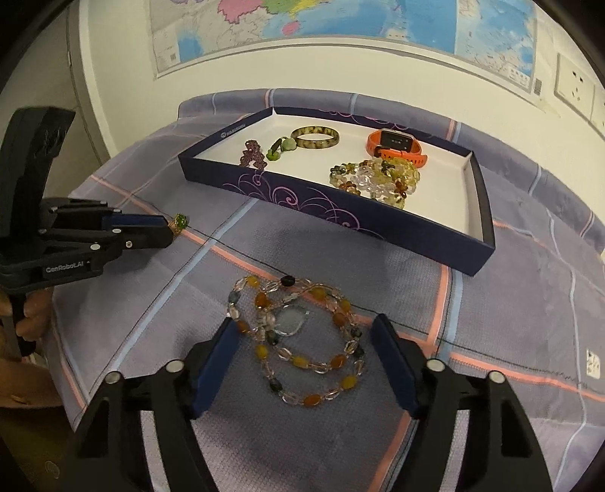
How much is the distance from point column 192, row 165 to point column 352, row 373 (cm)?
The distance from point column 192, row 165 to point column 352, row 373 is 23 cm.
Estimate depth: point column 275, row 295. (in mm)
Measured from the camera, point column 275, row 295 is 135 mm away.
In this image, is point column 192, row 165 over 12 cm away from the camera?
Yes
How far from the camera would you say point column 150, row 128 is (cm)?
From the lens, point column 150, row 128 is about 64 cm away.
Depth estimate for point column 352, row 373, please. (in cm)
In this image, the depth of point column 352, row 373 is roughly 10 cm.
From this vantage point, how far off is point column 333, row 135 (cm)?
Measured from the camera, point column 333, row 135 is 27 cm away.
